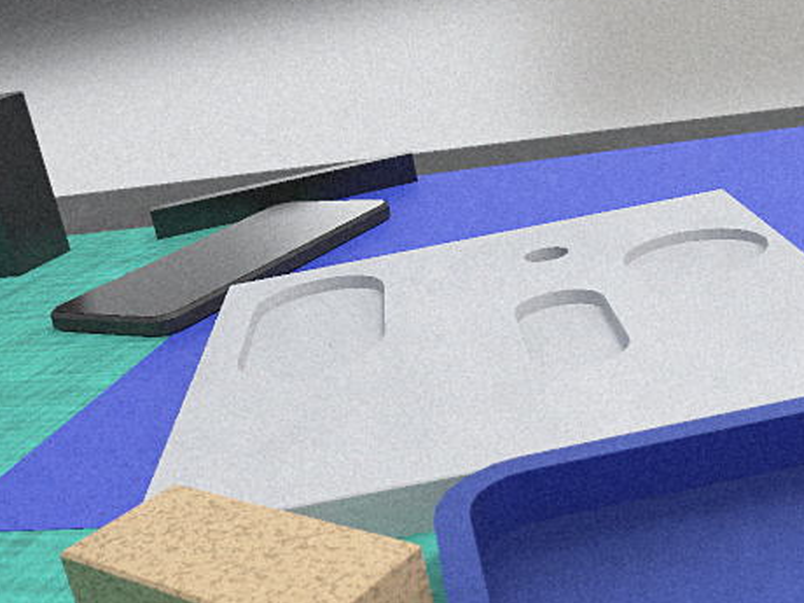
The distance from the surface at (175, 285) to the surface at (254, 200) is 13 cm.
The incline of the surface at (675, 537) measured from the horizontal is 0 degrees.
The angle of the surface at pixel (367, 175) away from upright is 0 degrees.
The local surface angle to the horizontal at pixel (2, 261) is 90 degrees.
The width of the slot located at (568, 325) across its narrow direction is 3 cm.
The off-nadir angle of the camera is 72 degrees.
